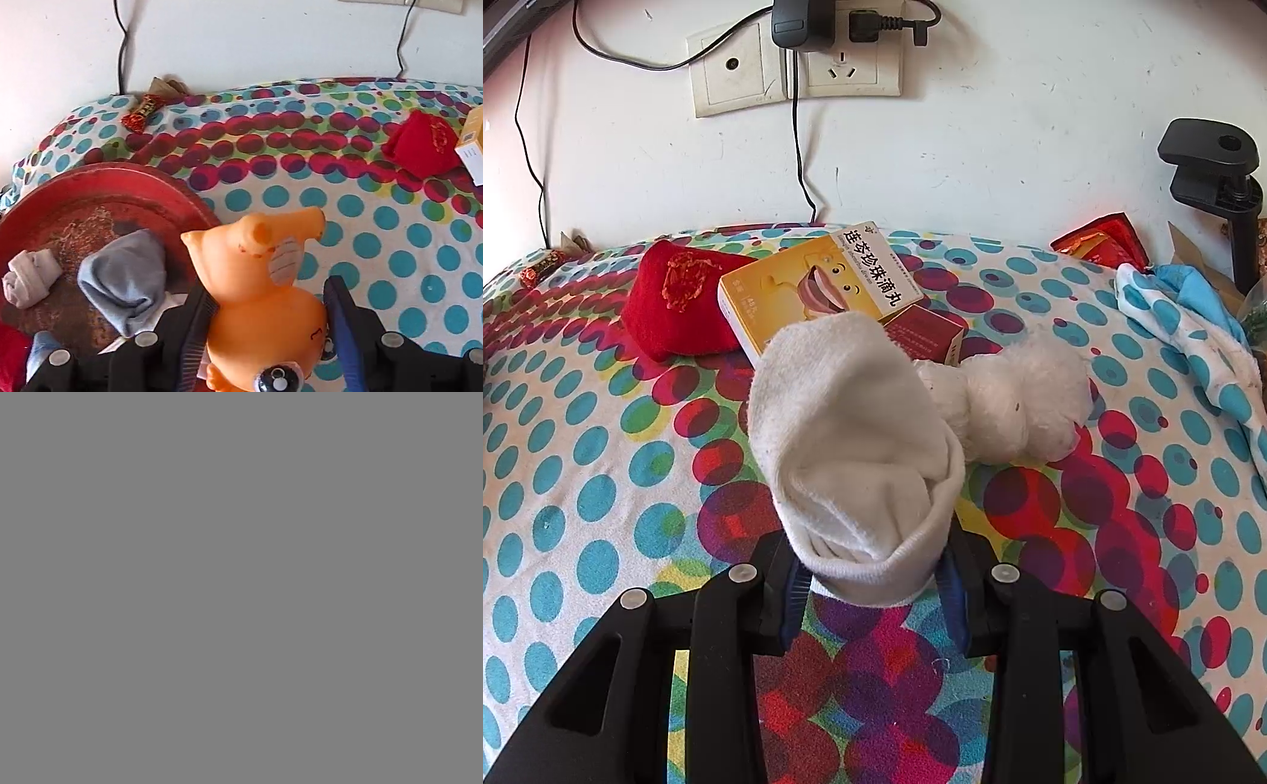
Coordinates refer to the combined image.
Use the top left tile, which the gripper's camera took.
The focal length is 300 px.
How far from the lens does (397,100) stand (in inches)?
13.12

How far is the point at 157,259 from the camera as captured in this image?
21.5 centimetres

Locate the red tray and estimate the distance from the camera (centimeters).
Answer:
(77, 206), 30.3 centimeters

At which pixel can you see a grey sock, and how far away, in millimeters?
(126, 284), 174 millimeters

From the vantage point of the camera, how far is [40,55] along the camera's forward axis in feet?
1.08

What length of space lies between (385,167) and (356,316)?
23.1 centimetres

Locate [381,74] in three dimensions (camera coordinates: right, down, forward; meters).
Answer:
(0.188, -0.168, 0.358)

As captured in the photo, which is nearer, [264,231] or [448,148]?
[264,231]

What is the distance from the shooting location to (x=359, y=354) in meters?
0.07

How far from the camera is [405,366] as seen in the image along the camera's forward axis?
58 mm

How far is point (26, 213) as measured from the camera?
0.922 feet

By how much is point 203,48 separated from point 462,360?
38.4cm

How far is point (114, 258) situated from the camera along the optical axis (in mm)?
181

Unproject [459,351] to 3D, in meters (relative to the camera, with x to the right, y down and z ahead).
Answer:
(0.164, 0.119, 0.163)

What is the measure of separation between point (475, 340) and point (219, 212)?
0.25m

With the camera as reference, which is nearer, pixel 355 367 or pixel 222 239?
pixel 355 367

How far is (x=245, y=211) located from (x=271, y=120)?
12.5 centimetres

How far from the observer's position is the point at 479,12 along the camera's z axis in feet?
0.81

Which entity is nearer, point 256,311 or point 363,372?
point 363,372

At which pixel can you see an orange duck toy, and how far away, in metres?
(264, 303), 0.096 metres
